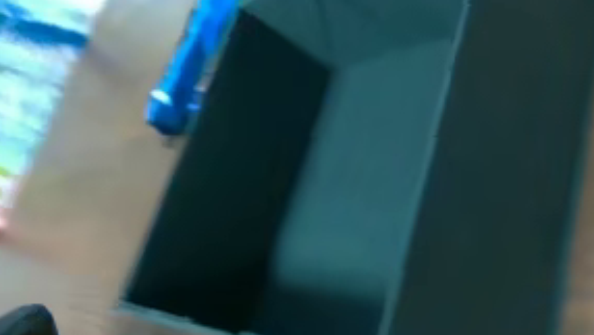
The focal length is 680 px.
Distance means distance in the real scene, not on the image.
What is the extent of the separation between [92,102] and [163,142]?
0.943 feet

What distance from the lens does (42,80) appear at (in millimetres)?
1058

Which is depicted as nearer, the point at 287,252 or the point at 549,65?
the point at 549,65

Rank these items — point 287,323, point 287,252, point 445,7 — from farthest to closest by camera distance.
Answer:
point 287,252 > point 287,323 > point 445,7

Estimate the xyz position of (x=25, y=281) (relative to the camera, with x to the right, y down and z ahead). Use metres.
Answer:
(-0.282, 0.118, 0.760)

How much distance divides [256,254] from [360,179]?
0.253 feet

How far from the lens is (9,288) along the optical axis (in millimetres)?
801

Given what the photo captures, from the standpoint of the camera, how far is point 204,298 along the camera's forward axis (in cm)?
37.7

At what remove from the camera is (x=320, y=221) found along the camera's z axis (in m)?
0.38

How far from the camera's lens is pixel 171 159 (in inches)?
23.30

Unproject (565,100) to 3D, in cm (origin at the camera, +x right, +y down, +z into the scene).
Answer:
(10.6, -2.6, 25.3)

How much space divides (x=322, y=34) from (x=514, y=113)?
180 millimetres

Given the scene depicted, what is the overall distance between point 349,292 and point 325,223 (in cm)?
5.0

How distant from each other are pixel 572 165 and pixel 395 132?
0.389 ft

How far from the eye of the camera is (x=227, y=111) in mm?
387

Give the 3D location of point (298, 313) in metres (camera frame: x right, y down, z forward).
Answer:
(0.002, 0.075, 0.363)

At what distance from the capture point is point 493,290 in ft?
0.73

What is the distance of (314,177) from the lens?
40.2 cm

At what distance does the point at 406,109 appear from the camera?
35.8cm

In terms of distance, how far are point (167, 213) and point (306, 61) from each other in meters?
0.13

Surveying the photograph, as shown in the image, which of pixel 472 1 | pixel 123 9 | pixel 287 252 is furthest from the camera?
pixel 123 9

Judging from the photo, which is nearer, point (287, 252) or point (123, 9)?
point (287, 252)

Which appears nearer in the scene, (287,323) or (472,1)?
(472,1)
